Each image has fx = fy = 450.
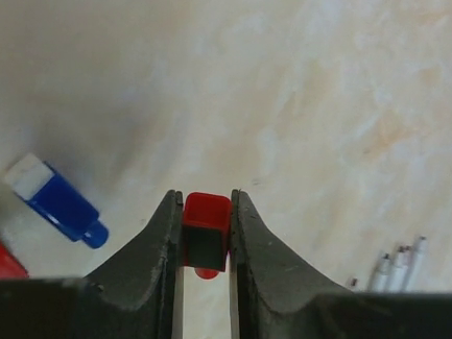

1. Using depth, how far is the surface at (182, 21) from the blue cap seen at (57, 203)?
7.6 cm
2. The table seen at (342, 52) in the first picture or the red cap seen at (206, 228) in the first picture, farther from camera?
the table
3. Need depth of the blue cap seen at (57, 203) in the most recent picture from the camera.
13.6 cm
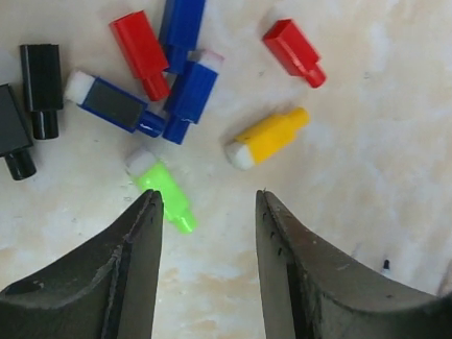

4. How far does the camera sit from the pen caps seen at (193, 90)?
17.8 cm
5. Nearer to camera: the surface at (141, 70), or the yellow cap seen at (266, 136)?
the surface at (141, 70)
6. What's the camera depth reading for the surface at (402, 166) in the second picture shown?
26.0 cm
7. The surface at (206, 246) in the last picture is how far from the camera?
21.2 cm
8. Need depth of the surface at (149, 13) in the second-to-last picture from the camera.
14.8 cm
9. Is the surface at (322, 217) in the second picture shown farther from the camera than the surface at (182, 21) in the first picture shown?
yes
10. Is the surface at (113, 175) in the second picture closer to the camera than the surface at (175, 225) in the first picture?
no
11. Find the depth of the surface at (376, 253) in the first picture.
34.9 cm
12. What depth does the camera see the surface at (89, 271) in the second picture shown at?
8.3 cm
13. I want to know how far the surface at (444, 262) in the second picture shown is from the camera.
29.8 cm
